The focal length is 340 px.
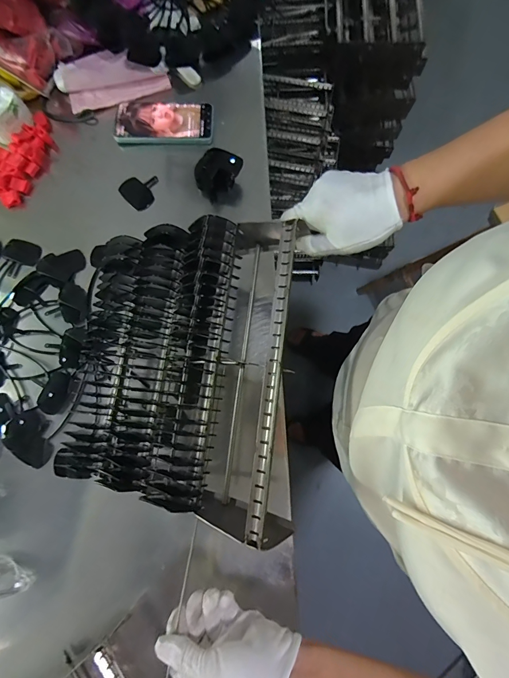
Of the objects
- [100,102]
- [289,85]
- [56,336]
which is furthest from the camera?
[289,85]

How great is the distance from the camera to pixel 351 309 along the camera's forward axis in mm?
1394

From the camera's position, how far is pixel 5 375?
497mm

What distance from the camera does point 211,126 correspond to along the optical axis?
57.4 centimetres

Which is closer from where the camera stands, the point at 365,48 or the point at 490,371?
the point at 490,371

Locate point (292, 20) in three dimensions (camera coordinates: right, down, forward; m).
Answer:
(0.107, -0.910, 0.982)

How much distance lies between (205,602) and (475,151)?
0.468 meters

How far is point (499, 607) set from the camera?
0.171 metres

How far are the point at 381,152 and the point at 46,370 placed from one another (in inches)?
54.20

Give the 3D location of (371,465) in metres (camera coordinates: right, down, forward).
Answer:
(0.099, 0.107, 0.289)

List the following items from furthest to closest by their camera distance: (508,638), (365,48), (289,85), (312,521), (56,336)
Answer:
1. (312,521)
2. (365,48)
3. (289,85)
4. (56,336)
5. (508,638)

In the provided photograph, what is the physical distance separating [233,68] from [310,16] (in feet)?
1.982

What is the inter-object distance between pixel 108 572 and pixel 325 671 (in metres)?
0.326

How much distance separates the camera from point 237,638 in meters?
0.314

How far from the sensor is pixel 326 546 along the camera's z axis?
3.605 feet

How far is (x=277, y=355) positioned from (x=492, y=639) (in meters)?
0.225

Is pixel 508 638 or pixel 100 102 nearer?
pixel 508 638

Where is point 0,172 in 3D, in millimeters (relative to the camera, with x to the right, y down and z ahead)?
(-408, -268, 553)

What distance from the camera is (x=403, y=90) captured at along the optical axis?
3.580 ft

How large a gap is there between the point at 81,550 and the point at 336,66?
4.416ft

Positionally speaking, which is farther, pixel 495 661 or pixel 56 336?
pixel 56 336

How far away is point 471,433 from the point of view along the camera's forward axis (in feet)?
0.632

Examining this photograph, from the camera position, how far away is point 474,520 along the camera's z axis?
18.1 cm
